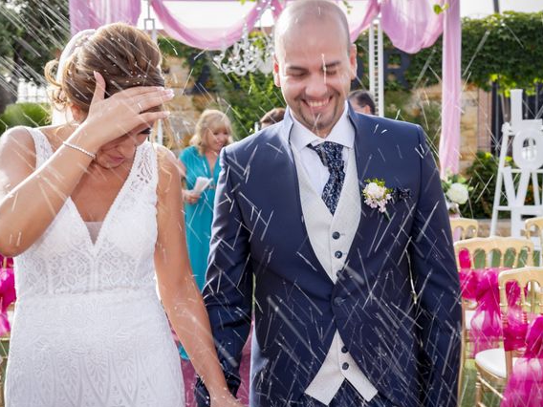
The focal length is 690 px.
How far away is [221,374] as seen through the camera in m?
1.88

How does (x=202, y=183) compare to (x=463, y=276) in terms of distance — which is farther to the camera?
(x=202, y=183)

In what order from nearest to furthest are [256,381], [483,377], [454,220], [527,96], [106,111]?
[106,111] → [256,381] → [483,377] → [454,220] → [527,96]

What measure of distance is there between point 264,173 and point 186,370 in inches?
154

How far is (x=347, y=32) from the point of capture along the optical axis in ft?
5.87

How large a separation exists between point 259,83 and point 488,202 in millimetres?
5315

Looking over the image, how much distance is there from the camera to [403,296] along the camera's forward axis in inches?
74.4

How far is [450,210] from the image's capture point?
687 cm

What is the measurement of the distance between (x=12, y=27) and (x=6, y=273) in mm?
12424

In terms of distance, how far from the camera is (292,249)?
72.4 inches

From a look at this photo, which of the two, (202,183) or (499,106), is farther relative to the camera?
(499,106)

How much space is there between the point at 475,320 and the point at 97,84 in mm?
3393

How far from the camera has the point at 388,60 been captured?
14539 millimetres

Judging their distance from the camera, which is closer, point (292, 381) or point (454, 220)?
point (292, 381)

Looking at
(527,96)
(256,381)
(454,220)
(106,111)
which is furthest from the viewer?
(527,96)

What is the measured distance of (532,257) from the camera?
5.02m

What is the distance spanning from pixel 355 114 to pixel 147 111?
2.00ft

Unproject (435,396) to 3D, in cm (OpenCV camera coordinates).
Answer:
(45, 52, 186)

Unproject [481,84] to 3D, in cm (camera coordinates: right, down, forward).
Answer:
(442, -250, 1447)

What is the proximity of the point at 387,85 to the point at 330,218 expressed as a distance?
42.9 feet

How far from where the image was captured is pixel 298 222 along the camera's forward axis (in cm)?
185

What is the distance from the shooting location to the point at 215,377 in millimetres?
1876

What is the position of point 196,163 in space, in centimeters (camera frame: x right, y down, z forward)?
(-71, -37, 645)
